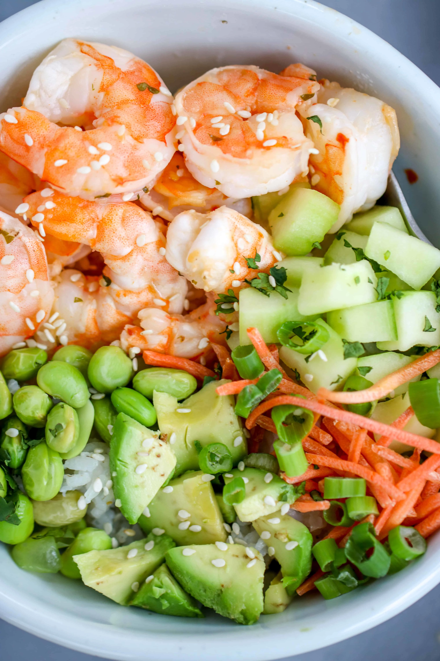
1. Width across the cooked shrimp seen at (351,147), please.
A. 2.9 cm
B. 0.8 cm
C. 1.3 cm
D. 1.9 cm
A
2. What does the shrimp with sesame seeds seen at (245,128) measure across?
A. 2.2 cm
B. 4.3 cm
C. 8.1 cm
B
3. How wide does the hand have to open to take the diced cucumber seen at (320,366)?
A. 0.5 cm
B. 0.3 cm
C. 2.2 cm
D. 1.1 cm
C
